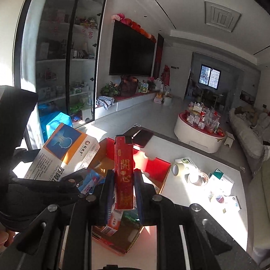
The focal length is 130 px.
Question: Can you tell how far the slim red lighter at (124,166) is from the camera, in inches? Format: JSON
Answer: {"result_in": 4.6}

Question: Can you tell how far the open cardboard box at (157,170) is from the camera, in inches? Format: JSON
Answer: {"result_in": 15.7}

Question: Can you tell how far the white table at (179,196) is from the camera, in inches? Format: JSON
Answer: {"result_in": 14.5}

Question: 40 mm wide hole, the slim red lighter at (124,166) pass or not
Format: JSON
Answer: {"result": true}

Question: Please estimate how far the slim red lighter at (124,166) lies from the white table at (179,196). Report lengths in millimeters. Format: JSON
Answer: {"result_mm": 351}

